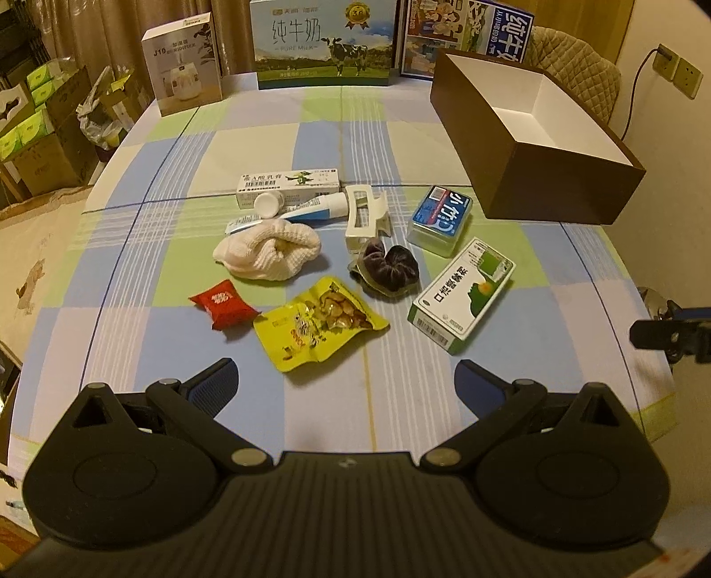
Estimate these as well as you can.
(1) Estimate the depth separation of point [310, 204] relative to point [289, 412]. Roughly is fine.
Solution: 4 in
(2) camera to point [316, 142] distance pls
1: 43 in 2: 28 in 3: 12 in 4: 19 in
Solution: 4
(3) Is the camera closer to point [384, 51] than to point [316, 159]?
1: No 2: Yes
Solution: 1
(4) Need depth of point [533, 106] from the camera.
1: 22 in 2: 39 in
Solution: 1
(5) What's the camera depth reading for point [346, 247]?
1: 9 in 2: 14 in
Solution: 2
